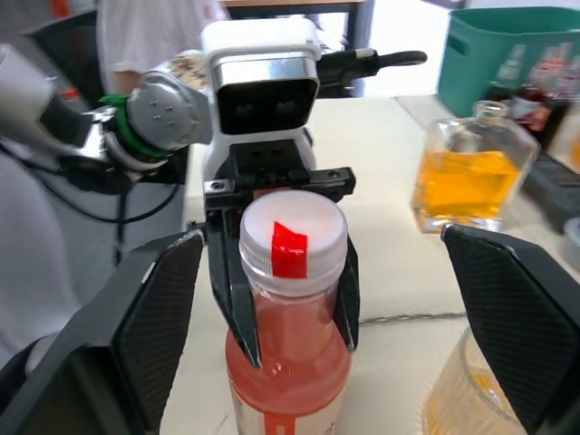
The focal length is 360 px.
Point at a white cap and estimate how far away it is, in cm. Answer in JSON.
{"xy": [306, 213], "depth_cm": 11.3}
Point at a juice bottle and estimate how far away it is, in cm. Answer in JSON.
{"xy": [293, 230], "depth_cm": 10.5}
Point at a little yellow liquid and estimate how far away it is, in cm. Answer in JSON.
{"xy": [462, 188], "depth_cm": 36.7}
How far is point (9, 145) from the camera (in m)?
0.297
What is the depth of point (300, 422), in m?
0.151
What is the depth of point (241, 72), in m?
0.132
